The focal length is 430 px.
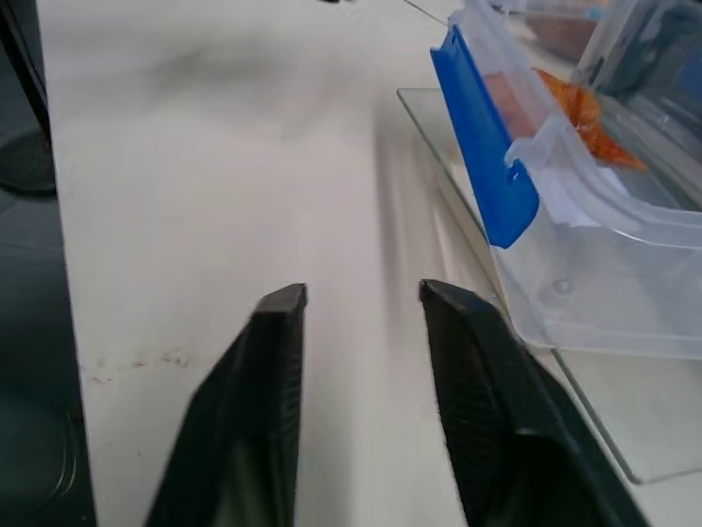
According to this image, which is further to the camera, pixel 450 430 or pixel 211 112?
pixel 211 112

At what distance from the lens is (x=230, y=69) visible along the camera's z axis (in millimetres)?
347

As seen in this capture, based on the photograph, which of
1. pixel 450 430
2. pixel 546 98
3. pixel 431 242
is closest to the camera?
pixel 450 430

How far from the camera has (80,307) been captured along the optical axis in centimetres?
18.6

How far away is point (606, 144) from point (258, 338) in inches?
10.82

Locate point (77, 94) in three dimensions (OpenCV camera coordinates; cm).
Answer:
(-19.0, -11.8, 30.6)

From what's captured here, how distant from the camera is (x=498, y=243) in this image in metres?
0.161

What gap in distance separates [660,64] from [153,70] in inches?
14.83

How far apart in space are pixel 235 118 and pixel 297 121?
0.043 metres

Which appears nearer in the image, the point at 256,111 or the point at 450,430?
the point at 450,430

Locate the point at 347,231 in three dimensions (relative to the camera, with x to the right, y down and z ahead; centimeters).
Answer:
(0.1, -1.6, 23.1)

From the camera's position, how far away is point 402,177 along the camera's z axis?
265mm

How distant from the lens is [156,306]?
7.52 inches

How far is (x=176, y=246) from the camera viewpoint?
0.215m

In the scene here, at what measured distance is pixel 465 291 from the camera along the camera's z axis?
3.55 inches

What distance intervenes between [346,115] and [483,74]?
14.2 centimetres

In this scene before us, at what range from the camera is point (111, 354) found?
17.3 cm

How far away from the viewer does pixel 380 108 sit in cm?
32.1

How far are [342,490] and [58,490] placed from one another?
0.933 feet

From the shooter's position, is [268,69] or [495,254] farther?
[268,69]

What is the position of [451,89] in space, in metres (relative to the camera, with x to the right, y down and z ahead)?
(0.052, -0.083, 0.209)

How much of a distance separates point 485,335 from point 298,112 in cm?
27.4

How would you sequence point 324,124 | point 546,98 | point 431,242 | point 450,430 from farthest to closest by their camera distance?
point 324,124 → point 431,242 → point 546,98 → point 450,430
